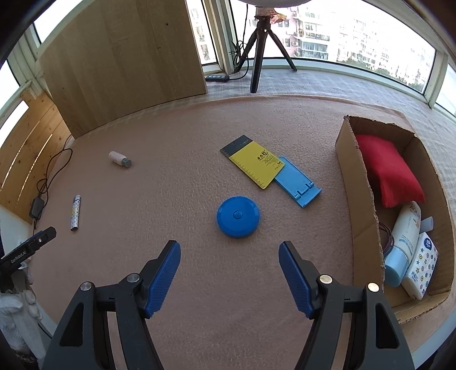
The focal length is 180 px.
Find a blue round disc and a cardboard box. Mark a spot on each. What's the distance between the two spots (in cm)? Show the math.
Blue round disc: pixel (238, 215), depth: about 20.1 cm
Cardboard box: pixel (366, 208), depth: about 13.9 cm
Difference across the image: about 13.0 cm
Depth difference = 20.1 - 13.9 = 6.2 cm
Distance = sqrt(difference across the image^2 + depth difference^2) = sqrt(13.0^2 + 6.2^2) = 14.4 cm
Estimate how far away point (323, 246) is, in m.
0.179
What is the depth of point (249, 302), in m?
0.165
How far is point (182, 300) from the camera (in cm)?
17.6
